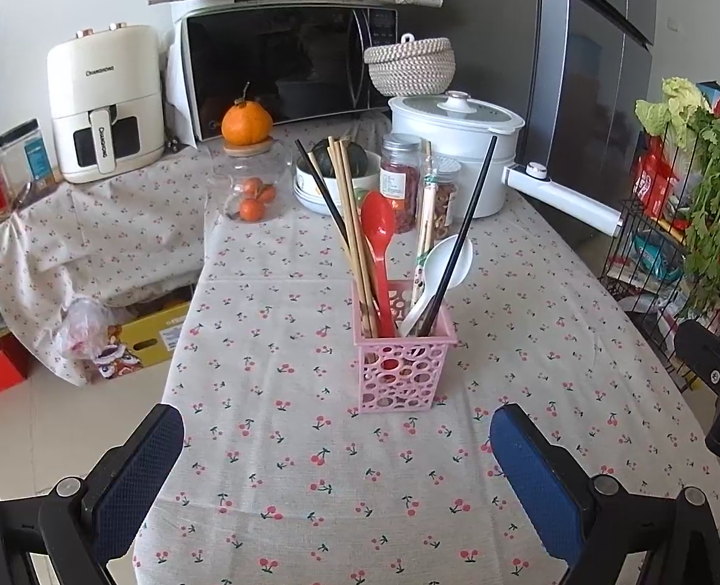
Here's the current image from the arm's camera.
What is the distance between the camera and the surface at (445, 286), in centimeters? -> Roughly 29.4 centimeters
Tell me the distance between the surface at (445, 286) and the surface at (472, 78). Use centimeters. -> Roughly 72.9 centimeters
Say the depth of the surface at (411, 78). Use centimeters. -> Roughly 57.2 centimeters
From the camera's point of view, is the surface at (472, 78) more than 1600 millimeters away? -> No
